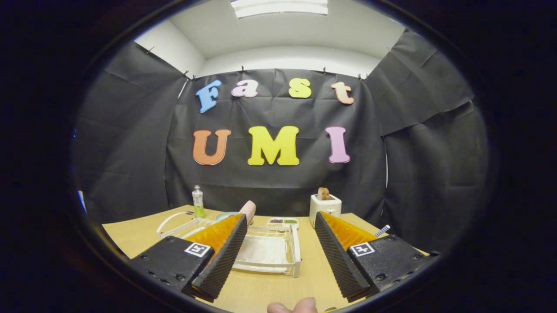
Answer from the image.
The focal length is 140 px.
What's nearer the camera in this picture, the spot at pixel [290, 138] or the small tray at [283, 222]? The small tray at [283, 222]
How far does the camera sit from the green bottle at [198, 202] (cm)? 58.9 centimeters
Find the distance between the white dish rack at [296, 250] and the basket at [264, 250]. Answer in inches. 6.5 inches
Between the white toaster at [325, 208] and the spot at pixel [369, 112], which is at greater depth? The spot at pixel [369, 112]
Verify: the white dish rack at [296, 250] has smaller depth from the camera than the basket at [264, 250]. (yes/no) Yes
